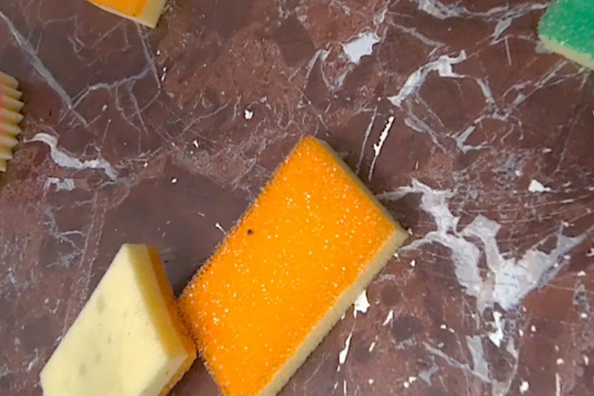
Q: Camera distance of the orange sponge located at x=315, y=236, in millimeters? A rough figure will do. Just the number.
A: 289
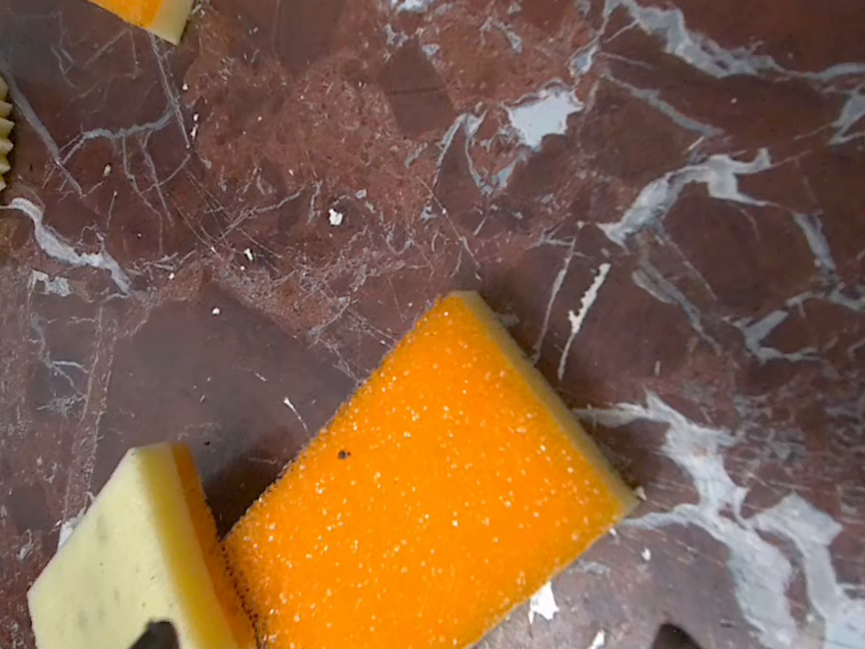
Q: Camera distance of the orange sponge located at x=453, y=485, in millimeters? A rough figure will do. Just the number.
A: 178
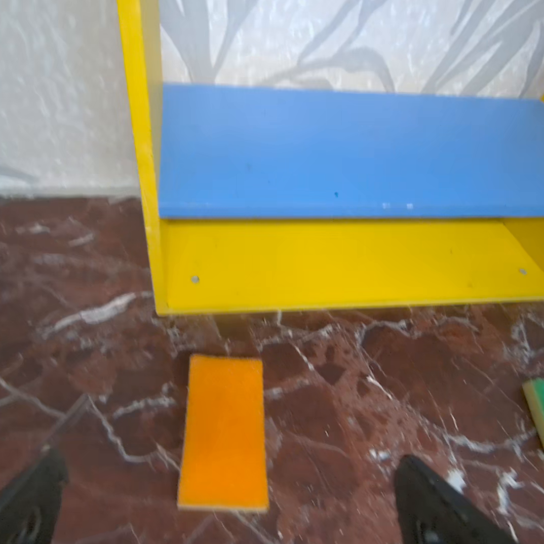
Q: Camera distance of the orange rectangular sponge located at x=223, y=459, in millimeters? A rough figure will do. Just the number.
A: 273
